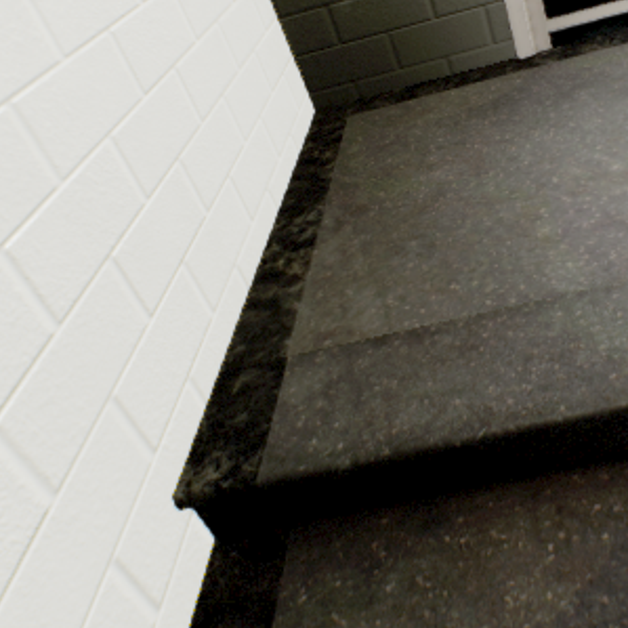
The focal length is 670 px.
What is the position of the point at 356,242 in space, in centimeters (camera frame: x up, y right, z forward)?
(21, 12, 191)

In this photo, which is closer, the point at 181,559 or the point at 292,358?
the point at 181,559

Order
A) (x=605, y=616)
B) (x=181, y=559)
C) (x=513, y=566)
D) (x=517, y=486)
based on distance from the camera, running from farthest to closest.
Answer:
1. (x=181, y=559)
2. (x=517, y=486)
3. (x=513, y=566)
4. (x=605, y=616)

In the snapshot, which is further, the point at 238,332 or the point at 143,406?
the point at 238,332

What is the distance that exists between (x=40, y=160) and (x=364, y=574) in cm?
95

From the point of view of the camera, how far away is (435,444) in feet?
4.24

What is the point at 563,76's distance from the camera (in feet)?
7.32

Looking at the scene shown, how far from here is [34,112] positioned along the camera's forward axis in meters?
1.26

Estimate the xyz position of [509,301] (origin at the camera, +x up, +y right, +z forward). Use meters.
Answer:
(0.03, 0.44, 1.48)

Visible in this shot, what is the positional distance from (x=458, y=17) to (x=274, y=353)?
1.60 meters

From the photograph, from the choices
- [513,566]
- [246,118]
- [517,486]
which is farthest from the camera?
[246,118]

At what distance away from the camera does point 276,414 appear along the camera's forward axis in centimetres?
152

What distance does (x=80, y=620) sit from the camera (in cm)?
122

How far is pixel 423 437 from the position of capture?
131cm

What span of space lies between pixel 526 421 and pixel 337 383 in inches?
17.2

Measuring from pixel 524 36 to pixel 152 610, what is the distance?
2.19 m

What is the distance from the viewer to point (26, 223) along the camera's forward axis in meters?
1.21

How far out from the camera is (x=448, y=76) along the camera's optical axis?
2609 millimetres

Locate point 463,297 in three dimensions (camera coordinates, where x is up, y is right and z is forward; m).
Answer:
(0.04, 0.35, 1.56)

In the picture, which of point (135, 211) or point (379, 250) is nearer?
point (135, 211)

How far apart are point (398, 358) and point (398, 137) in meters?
1.11

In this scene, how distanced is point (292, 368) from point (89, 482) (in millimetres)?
484

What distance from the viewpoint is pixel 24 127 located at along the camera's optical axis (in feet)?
4.04
